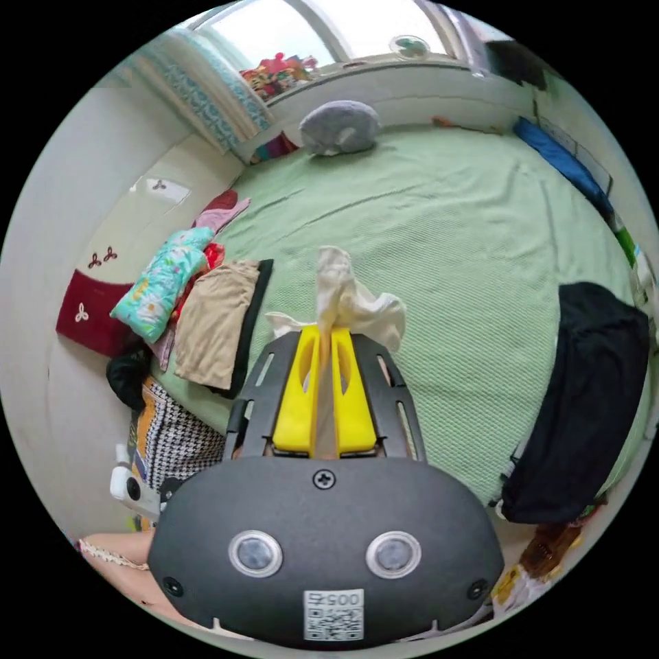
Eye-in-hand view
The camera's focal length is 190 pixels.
The image puts point (289,279) at a depth of 0.47 m.
The z-distance from the camera to point (196,421) is 0.67 m.
From the viewpoint of this photo, point (477,220) is 0.32 m away.
The estimated distance from point (196,421) to point (289,279) is 0.74 m.
Along the camera's viewing axis, point (371,175) is 0.55 m out.
Point (213,188) appears at a camera distance of 0.93 m.
Point (438,336) appears at a camera distance of 0.29 m.
